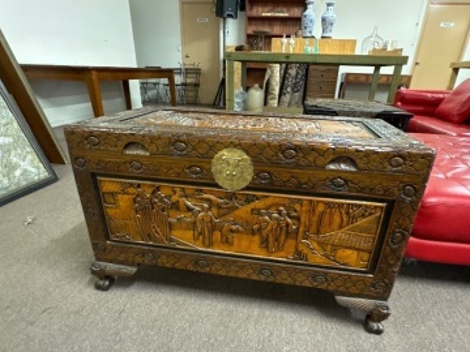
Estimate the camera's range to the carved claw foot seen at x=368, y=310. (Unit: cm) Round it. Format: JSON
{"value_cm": 101}
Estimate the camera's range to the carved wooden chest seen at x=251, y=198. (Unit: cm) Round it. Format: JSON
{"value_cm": 96}
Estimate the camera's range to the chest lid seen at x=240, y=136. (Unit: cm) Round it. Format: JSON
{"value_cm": 90}
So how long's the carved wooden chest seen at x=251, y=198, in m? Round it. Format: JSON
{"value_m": 0.99}
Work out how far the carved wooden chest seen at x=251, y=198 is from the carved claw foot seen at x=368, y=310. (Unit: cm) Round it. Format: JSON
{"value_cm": 50}
